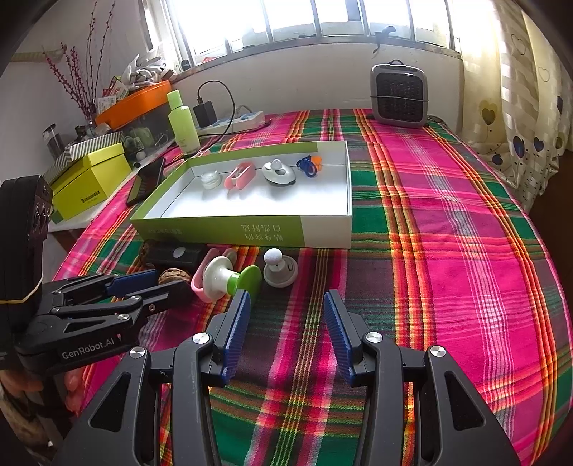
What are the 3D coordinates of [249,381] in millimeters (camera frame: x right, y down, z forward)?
(-22, 89, 117)

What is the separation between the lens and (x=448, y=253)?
15.0cm

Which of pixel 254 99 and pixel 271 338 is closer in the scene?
pixel 271 338

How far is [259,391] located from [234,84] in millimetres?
743

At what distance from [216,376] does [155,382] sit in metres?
0.03

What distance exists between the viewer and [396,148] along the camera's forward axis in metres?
0.29

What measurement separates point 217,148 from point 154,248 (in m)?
0.30

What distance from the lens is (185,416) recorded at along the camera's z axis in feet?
0.13

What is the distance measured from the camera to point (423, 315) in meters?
0.12

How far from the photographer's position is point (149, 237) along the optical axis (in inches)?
8.94

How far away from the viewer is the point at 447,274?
0.451ft

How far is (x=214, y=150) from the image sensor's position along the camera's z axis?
409 millimetres

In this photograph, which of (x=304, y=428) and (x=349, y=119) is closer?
(x=304, y=428)

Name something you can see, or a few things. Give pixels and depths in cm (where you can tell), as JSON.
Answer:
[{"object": "yellow box", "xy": [90, 179]}, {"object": "grey knob", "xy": [281, 271], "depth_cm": 15.3}, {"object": "green knob", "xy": [233, 280], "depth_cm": 14.3}]

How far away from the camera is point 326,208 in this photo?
215mm

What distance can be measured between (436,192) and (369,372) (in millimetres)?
226

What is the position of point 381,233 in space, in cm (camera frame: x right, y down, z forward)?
(8.5, -0.6, 18.0)
